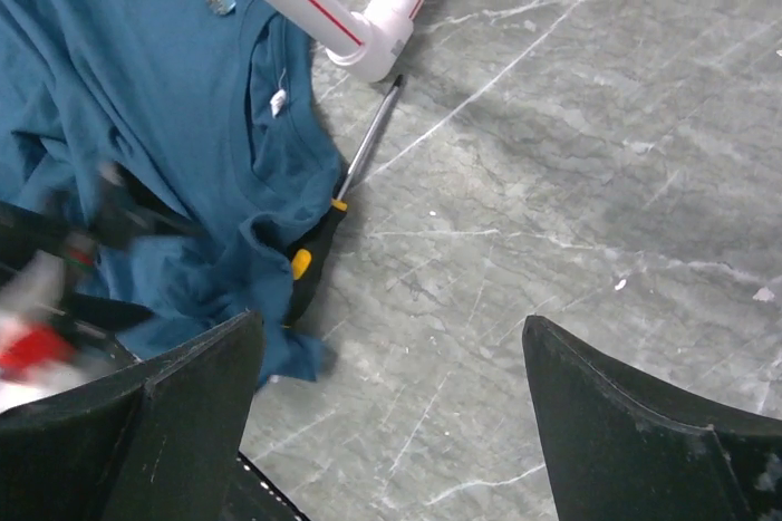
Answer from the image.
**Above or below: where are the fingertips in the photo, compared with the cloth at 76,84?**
In the photo, the fingertips are below the cloth at 76,84.

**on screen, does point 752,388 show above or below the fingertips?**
Point 752,388 appears below the fingertips in the camera image.

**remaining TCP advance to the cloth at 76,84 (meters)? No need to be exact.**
About 0.31 m along the axis.

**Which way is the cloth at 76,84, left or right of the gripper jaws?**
That's left.

